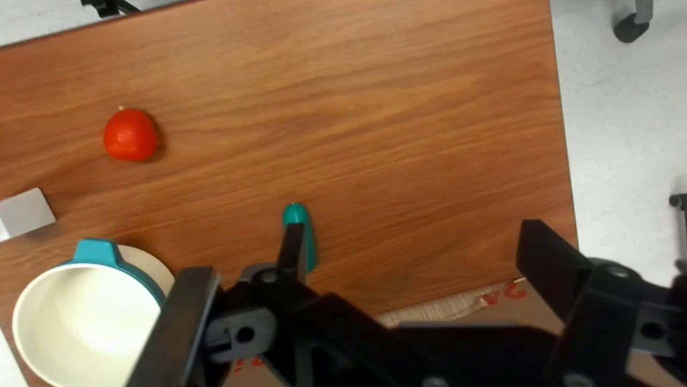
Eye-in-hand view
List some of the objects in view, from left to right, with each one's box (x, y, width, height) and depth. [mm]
- white bowl: [12, 240, 162, 147], 383 mm
- red tomato: [104, 109, 54, 52], 340 mm

